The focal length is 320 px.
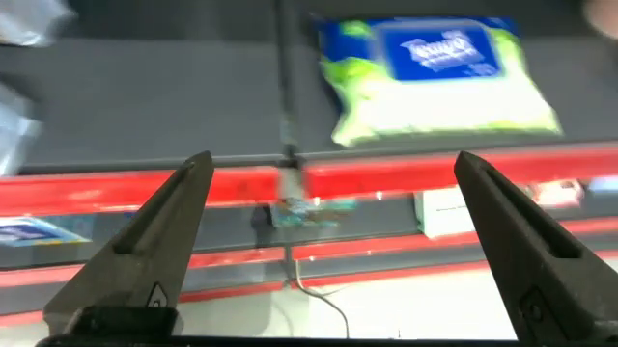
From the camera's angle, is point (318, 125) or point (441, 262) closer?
point (318, 125)

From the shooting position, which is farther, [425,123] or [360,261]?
[360,261]

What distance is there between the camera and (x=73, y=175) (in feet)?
0.81

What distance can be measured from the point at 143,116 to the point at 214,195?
0.09 m

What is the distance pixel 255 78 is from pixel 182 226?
23.2cm

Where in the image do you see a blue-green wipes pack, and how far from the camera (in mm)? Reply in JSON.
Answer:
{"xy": [439, 78], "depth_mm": 258}

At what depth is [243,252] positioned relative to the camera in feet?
2.08

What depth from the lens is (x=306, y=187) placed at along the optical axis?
28.2 centimetres

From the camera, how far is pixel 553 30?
1.194ft

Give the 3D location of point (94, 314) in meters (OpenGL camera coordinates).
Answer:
(-0.042, -0.028, -0.061)

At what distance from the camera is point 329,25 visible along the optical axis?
288mm

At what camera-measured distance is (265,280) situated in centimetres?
93.9

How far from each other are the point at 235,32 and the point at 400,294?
964mm

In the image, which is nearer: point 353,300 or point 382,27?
point 382,27

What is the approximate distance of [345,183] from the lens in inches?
11.28

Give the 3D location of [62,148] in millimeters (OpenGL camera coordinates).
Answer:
(-199, 20, -253)

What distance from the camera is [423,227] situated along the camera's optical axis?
661 mm

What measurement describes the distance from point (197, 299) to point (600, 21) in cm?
106.1
